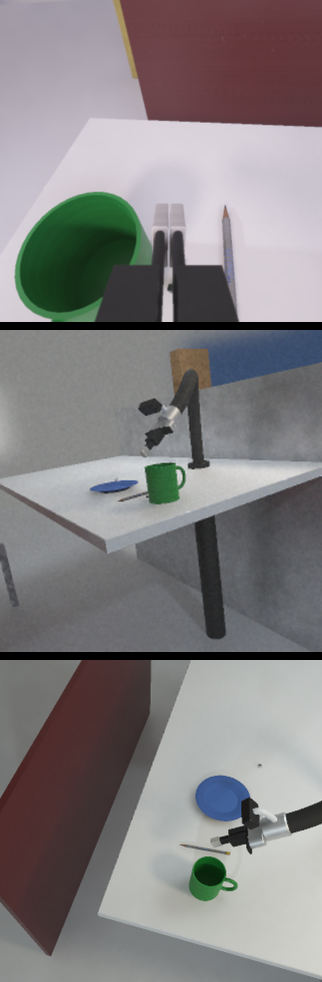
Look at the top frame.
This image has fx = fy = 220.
how far is the mug off the gripper line vertically in the hand cam
A rough figure will do. Reply in plain English.

Viewed through the wrist-mounted camera, the mug is displaced vertically from the gripper's boresight by 8 cm down.

Looking at the image, is the pencil situated on the gripper's left or right? Reply in plain English.

Compared with the jaws, the pencil is off to the right.

What distance along the pointing axis separates the jaws from the pencil? A rough figure will do. Reply in plain English.

Projected onto the approach axis, the distance from the fingertips to the pencil comes to 7 cm.

Side offset from my fingertips to the mug? A rough figure will do. Reply in plain English.

Compared with the fingertips, the mug sits off to the side by 9 cm left.

How much more forward travel do the fingers need to be level with the mug? A rough figure will do. Reply in plain English.

The axial distance from the jaws to the mug is 7 cm.

